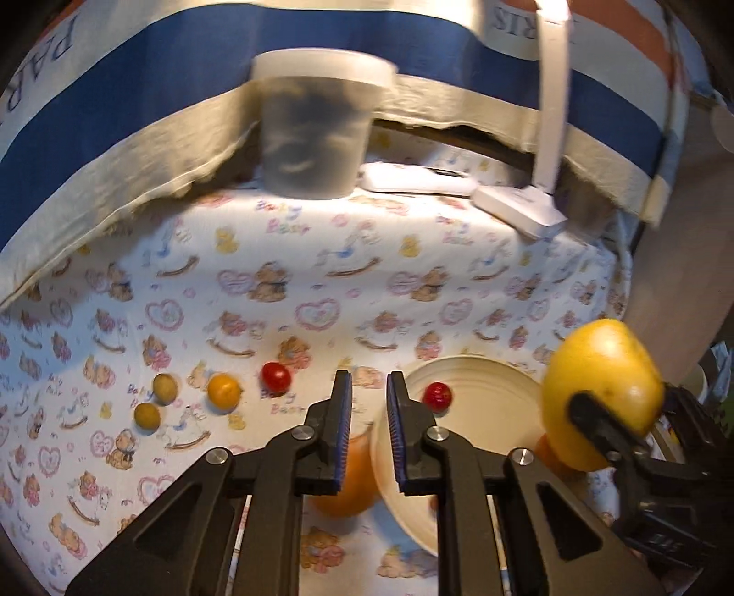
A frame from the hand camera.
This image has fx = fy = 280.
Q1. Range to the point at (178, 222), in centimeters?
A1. Approximately 15.3 centimeters

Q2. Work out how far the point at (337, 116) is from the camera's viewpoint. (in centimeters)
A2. Approximately 15.3 centimeters

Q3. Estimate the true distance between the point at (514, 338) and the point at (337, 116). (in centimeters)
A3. Approximately 30.5 centimeters

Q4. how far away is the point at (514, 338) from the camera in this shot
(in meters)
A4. Approximately 0.312 meters

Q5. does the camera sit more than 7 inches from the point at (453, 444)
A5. No

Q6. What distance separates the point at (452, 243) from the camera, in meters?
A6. Approximately 0.215 meters

